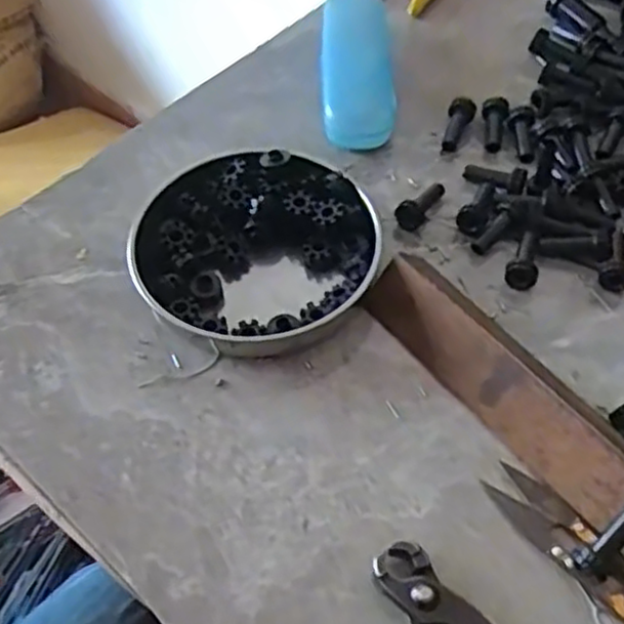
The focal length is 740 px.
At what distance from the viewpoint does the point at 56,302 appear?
1.425 ft

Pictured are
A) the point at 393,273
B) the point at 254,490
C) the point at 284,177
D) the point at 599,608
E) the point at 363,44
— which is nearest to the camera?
the point at 599,608

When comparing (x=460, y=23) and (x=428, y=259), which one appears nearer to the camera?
(x=428, y=259)

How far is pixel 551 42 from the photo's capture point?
55.5 centimetres

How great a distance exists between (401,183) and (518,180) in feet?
0.245

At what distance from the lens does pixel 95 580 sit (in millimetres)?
537

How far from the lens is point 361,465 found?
36.8 cm

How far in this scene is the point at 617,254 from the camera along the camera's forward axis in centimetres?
42.9

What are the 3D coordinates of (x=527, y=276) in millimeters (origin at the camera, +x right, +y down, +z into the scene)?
(123, -21, 425)

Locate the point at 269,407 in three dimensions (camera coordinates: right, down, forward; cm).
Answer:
(-2.2, 5.0, 39.0)

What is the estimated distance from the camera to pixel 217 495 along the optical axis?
361 millimetres

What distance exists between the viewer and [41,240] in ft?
1.537

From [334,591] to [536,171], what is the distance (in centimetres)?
28.8

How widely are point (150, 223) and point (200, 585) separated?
0.208 m

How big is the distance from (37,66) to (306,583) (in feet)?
5.530

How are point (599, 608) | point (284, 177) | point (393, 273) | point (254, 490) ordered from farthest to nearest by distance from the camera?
1. point (284, 177)
2. point (393, 273)
3. point (254, 490)
4. point (599, 608)

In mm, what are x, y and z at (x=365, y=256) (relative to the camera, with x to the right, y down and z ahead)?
(31, -33, 434)

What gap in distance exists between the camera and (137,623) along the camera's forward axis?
0.509 metres

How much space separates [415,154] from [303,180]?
0.320 feet

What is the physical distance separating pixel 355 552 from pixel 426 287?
14.5cm

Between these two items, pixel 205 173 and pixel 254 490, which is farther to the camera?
pixel 205 173

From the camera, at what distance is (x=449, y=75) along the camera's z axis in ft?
1.780

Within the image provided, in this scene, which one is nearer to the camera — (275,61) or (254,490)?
(254,490)
